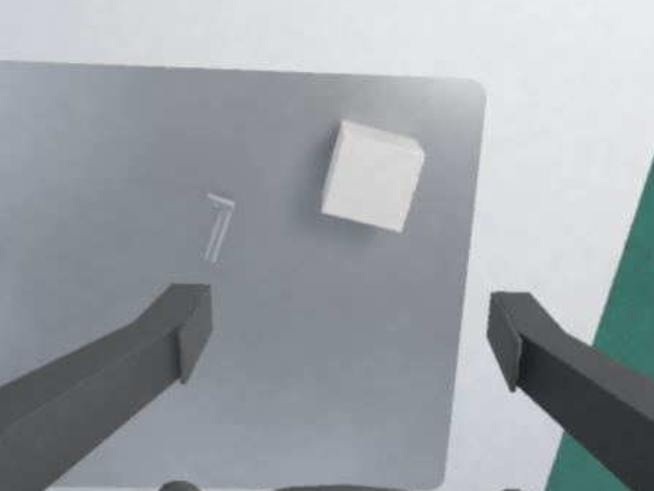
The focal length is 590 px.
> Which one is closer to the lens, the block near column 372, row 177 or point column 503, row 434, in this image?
block near column 372, row 177
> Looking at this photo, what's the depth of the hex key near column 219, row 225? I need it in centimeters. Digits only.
37.5
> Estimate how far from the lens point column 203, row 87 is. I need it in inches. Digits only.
13.8
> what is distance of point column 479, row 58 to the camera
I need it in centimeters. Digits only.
34.4
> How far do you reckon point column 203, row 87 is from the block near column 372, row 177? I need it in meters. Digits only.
0.117
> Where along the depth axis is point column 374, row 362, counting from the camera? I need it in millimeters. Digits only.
416
